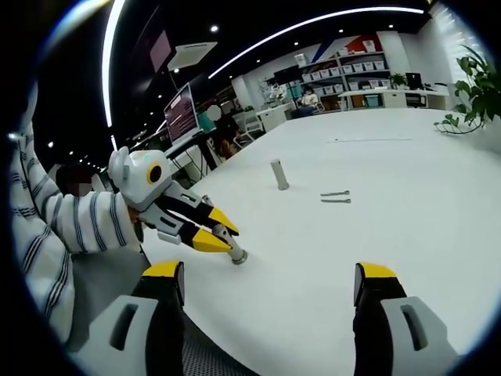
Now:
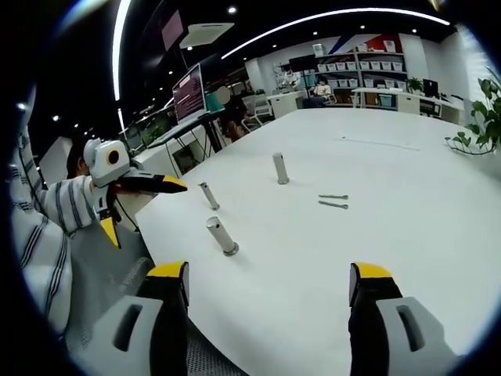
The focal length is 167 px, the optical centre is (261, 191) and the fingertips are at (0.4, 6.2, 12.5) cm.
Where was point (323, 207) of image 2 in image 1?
[325, 206]
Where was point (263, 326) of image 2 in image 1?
[268, 330]
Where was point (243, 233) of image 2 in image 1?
[249, 240]
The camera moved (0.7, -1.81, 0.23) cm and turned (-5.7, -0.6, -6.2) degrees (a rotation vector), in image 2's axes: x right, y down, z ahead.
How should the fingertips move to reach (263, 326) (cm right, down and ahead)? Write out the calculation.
Match in image 1: (268, 330)
Lens distortion: too large to triangulate
Estimated depth ≈ 13.6 cm
Right of the camera ≈ 0.2 cm
Down from the camera ≈ 14.5 cm
Offset = (right, down, depth) - fingertips = (0.2, 14.5, 13.6) - (0.4, 6.2, 12.5) = (-0.2, 8.3, 1.1) cm
Is that point where the fingertips would close? no
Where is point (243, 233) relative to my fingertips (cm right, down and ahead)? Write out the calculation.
Match in image 1: (249, 240)
Lens distortion: small
Corrected for the turn = (249, 240) rotated by (5.7, 0.6, 6.2) degrees = (247, 221)
Disparity in y = 221 - 233 = -12 px
Pixels from centre = 221 - 191 = 30 px
Depth = (focal length × move down - pixels from centre × move ahead) / disparity = (167 × (-1.81) - 30 × 0.23) / (-12) = (-302.27 - 6.9) / (-12) = -309.17 / (-12) = 25.8 cm
Right of the camera ≈ -2.9 cm
Down from the camera ≈ 6.6 cm
Offset = (right, down, depth) - fingertips = (-2.9, 6.6, 25.8) - (0.4, 6.2, 12.5) = (-3.3, 0.4, 13.3) cm
Is that point where the fingertips would close? no
